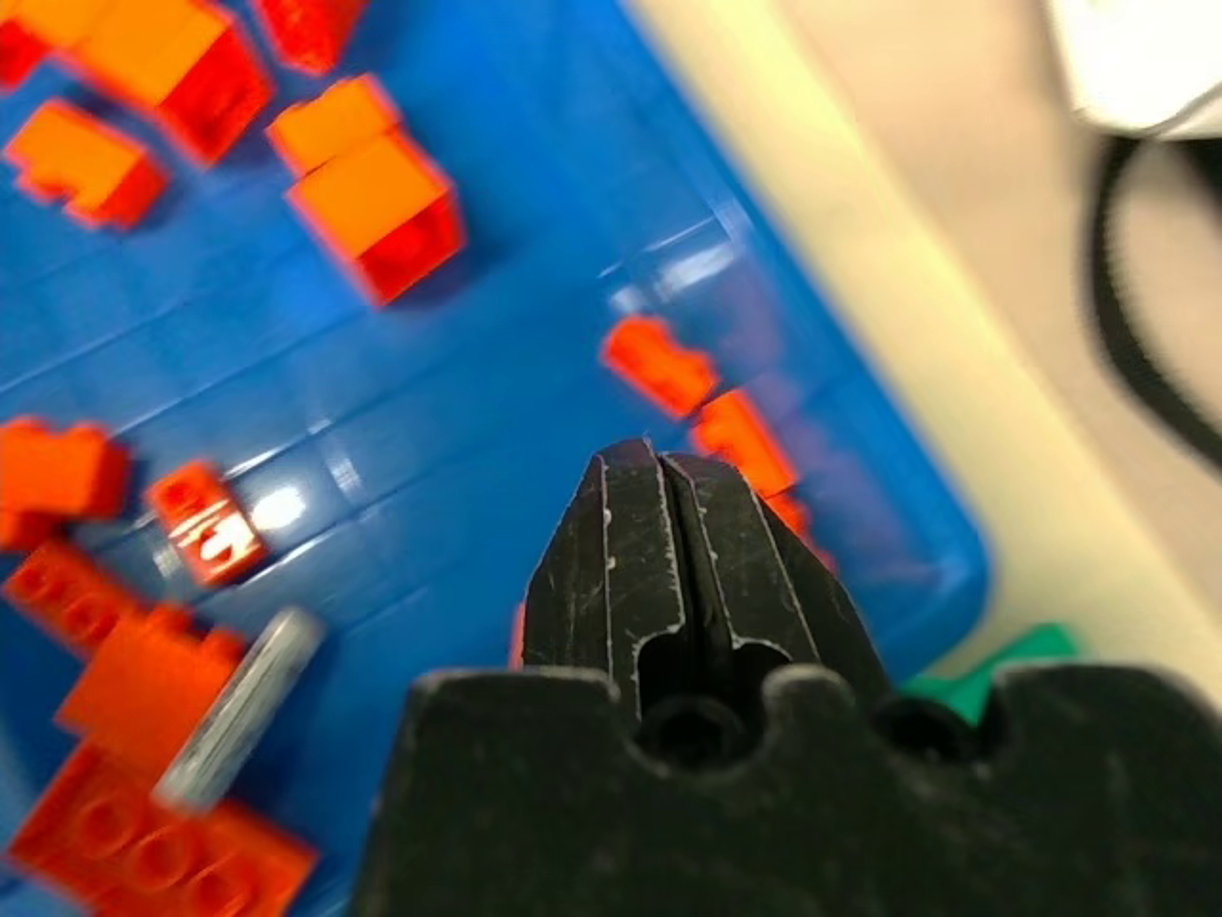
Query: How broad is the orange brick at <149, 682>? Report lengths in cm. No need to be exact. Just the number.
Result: 3
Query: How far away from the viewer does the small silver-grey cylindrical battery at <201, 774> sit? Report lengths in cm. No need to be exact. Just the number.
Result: 17
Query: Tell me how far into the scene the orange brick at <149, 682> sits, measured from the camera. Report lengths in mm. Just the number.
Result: 170
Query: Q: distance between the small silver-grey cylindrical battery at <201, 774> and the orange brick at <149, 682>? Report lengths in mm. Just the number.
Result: 24
